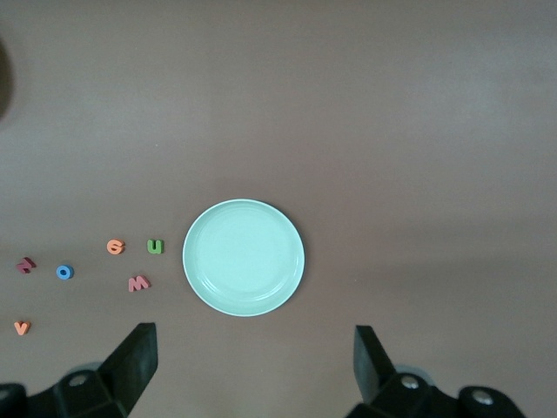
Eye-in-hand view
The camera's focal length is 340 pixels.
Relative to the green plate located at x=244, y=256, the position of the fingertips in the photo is lower.
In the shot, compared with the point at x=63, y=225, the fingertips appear lower.
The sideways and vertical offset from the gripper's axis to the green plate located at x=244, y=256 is 4.7 centimeters to the left and 6.4 centimeters down.
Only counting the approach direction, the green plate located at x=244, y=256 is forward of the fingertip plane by 39.8 centimeters.
